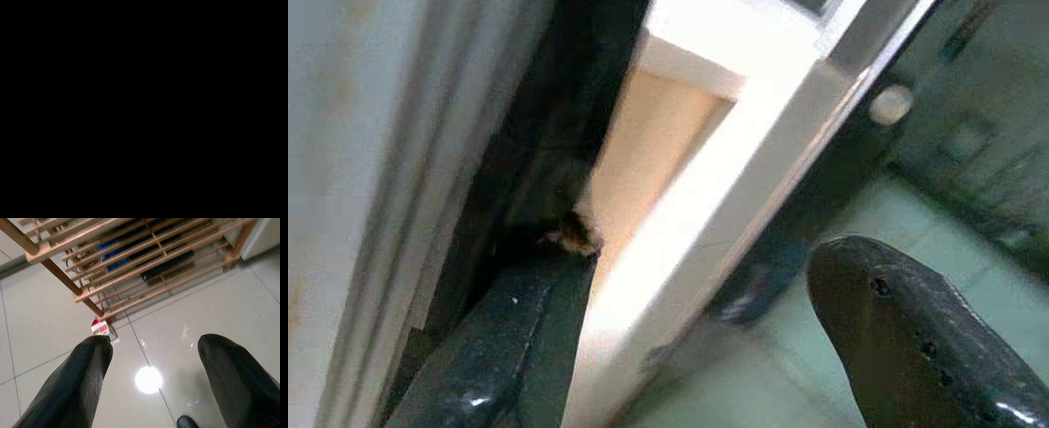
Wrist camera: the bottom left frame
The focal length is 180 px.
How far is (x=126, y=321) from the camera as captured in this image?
795 millimetres

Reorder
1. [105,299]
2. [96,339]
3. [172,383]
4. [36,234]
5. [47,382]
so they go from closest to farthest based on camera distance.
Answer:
[47,382] < [96,339] < [36,234] < [172,383] < [105,299]

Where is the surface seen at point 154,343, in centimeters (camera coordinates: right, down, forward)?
(5.9, 8.2, 74.4)

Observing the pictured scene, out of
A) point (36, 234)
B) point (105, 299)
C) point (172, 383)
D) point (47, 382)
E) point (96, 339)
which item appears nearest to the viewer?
point (47, 382)

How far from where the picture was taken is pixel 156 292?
783mm

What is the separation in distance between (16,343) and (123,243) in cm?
72.5

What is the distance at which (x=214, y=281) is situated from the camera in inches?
30.48

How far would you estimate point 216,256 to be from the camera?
0.775 m

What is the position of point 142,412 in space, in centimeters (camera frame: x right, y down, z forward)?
(0.6, 33.4, 67.0)

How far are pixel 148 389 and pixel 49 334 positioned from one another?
52.9cm

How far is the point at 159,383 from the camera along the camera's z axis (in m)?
0.691

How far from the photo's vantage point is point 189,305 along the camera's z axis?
762 millimetres

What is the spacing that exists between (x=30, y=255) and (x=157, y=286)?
0.519 m

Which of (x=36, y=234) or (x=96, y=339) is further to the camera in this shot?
(x=36, y=234)

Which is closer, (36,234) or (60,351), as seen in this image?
(36,234)

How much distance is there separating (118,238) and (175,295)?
371mm

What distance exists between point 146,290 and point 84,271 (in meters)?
0.326

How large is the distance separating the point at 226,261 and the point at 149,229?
0.412m

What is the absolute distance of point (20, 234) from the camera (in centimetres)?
32.1

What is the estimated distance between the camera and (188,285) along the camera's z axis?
2.585 feet

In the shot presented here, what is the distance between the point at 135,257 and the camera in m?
0.623

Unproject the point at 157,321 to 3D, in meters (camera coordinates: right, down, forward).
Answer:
(0.072, -0.010, 0.768)
